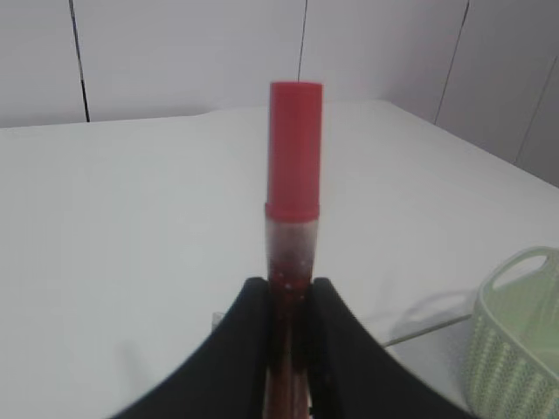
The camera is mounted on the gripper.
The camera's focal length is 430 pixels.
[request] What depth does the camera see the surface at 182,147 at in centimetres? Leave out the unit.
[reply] 66.5
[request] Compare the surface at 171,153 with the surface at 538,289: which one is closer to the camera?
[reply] surface at 538,289
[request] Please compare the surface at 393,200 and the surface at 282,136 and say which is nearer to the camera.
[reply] surface at 282,136
